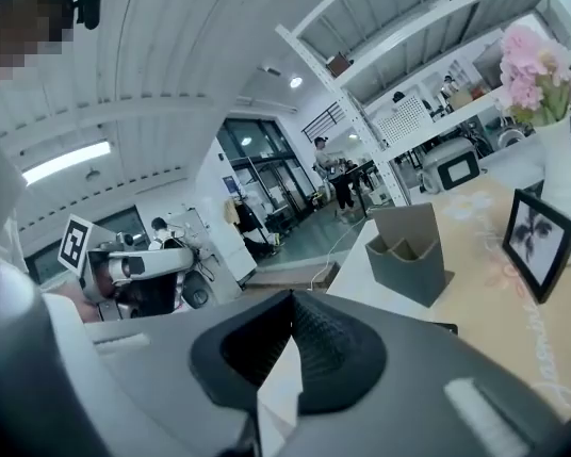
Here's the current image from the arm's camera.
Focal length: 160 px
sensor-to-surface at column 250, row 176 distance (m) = 4.7
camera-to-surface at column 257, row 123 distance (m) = 5.4
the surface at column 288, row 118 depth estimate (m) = 5.8
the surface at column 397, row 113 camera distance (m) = 0.7
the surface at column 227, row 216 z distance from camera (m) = 3.2
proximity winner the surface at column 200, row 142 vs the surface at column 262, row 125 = surface at column 200, row 142
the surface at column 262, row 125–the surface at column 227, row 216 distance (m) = 4.4
